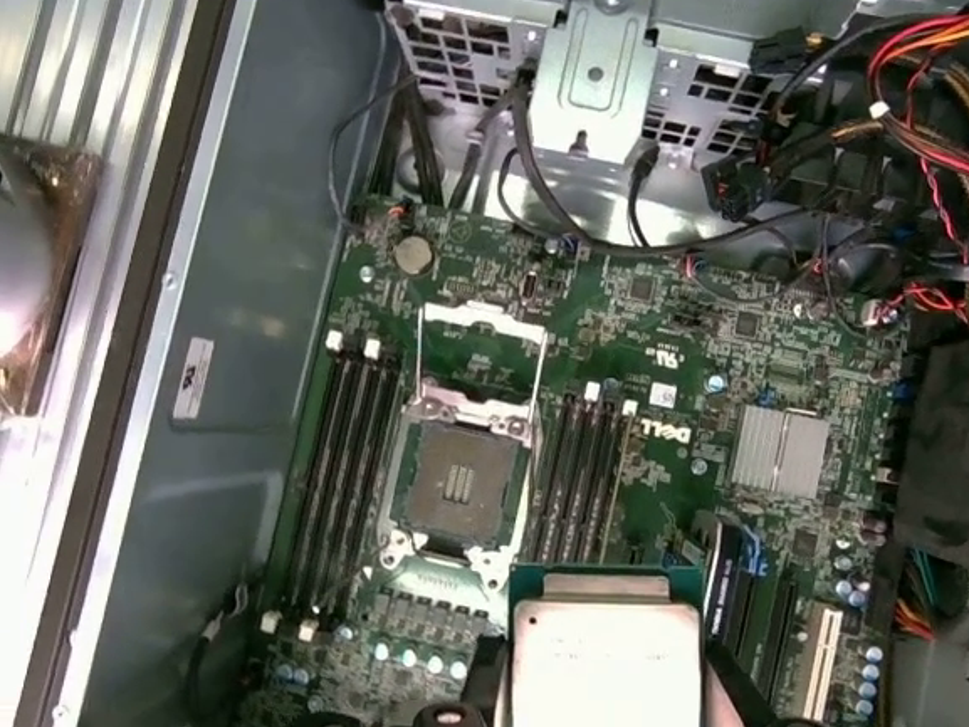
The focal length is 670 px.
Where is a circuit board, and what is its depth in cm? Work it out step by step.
Location: (524, 398)
Opposite edges: (292, 462), (871, 572)
Size in the image = sqrt((871 - 292)^2 + (572 - 462)^2) = 589 px
Actual size ≈ 30.9 cm
Distance = focal length * actual size / size in the image = 670 * 30.9 / 589 = 35.1 cm
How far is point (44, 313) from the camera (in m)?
0.382
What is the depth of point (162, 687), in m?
0.273
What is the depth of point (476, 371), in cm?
35.4
